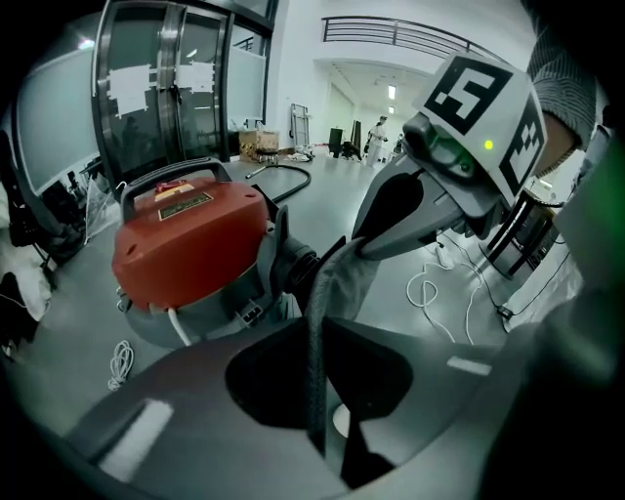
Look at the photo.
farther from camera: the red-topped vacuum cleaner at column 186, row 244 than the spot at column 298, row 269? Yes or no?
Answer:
No.
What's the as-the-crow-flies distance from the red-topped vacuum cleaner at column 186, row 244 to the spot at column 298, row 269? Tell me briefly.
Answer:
It's about 0.102m.
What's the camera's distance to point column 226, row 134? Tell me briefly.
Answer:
Point column 226, row 134 sits about 1.770m away.
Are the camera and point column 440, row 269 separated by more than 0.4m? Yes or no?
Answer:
Yes.
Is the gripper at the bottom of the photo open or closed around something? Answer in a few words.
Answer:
Closed around a dark strip
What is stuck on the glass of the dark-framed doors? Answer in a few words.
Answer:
White sheets of paper
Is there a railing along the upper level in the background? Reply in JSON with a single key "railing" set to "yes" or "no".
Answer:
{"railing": "yes"}
